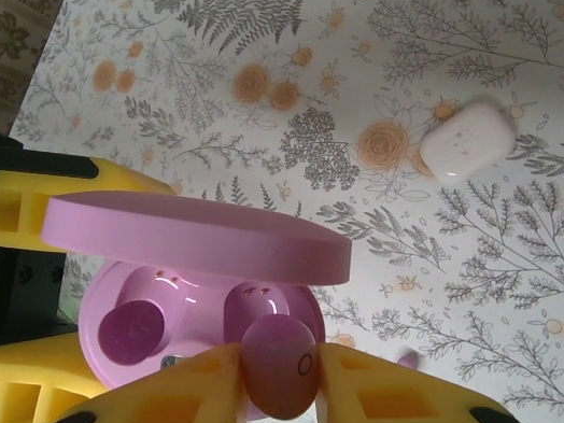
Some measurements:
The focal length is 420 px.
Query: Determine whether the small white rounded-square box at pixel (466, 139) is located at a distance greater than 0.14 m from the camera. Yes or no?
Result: yes
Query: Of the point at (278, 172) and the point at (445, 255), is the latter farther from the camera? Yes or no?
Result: no
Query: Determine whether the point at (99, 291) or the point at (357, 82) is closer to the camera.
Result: the point at (99, 291)
